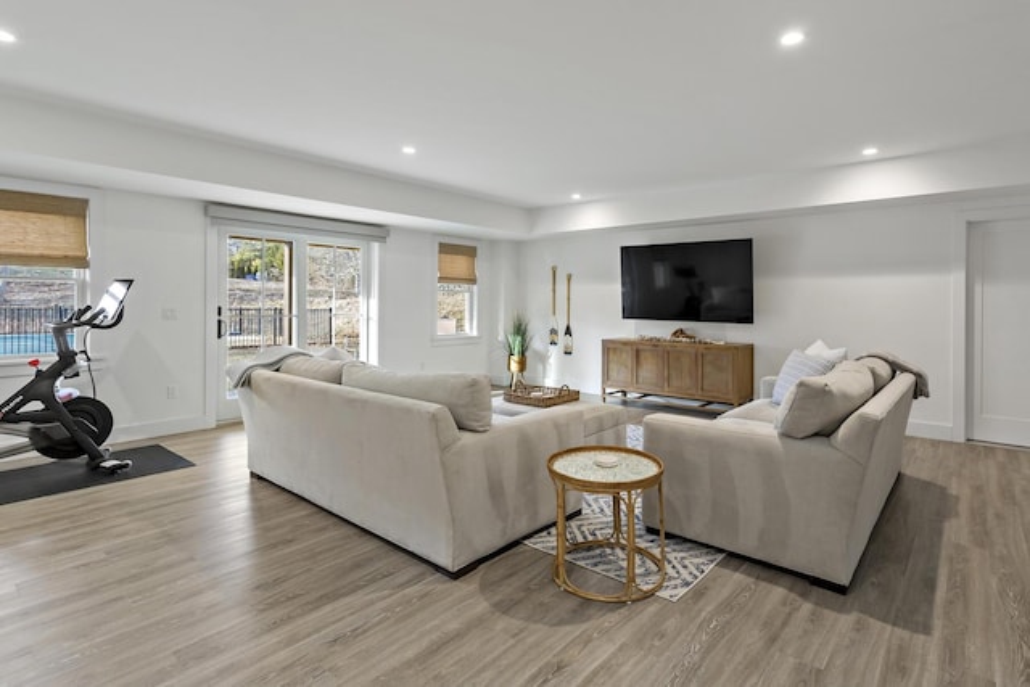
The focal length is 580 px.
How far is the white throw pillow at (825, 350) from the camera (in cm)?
433.6
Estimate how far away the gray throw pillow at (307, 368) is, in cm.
343.4
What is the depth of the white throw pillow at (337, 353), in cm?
392.0
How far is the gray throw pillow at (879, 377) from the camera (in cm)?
330.7
